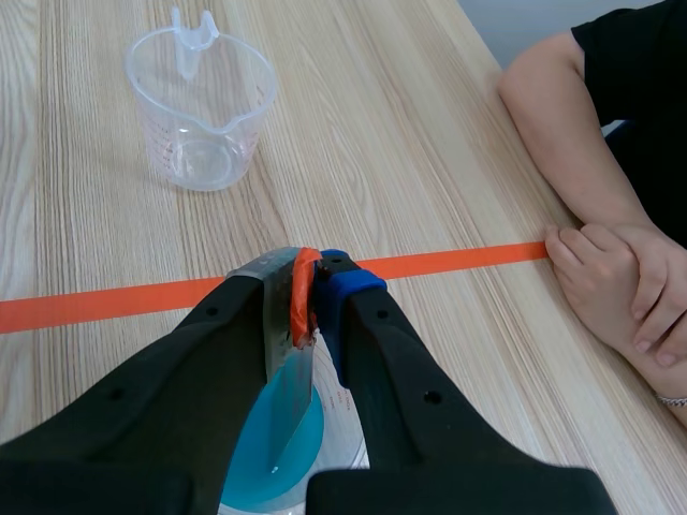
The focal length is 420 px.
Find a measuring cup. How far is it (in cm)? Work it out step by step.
Pixel: (204, 86)
Opposite edges: (149, 157), (243, 41)
Span in pixels = sqrt((243 - 149)^2 + (157 - 41)^2) = 149 px
Actual span ≈ 10.7 cm
Depth = focal length * actual span / span in pixels = 420 * 10.7 / 149 = 30.2 cm
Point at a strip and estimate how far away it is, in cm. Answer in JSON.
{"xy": [87, 306], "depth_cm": 25.6}
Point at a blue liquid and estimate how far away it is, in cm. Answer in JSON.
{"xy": [251, 483], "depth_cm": 21.6}
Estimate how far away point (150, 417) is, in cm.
6.2
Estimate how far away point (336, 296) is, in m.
0.103
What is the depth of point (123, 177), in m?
0.310
